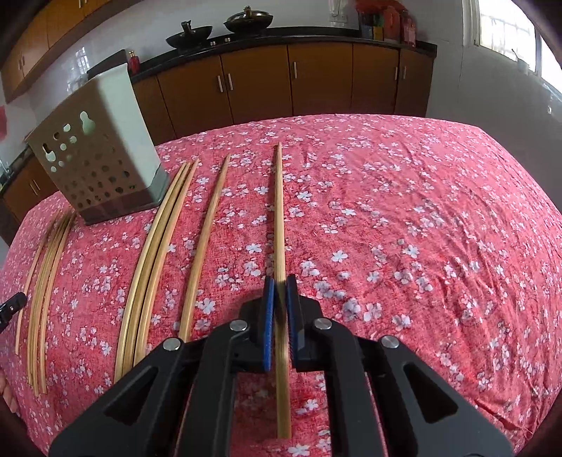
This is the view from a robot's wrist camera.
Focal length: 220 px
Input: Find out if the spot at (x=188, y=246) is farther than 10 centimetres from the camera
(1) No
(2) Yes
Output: 2
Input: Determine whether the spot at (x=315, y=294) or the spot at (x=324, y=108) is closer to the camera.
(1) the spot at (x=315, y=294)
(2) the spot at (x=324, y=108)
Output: 1
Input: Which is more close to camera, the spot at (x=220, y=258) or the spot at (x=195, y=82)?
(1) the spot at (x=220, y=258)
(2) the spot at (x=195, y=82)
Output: 1
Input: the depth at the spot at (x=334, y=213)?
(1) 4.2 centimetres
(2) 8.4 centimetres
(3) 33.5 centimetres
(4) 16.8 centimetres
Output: 4
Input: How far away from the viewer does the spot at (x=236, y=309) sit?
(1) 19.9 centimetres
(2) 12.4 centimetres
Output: 2
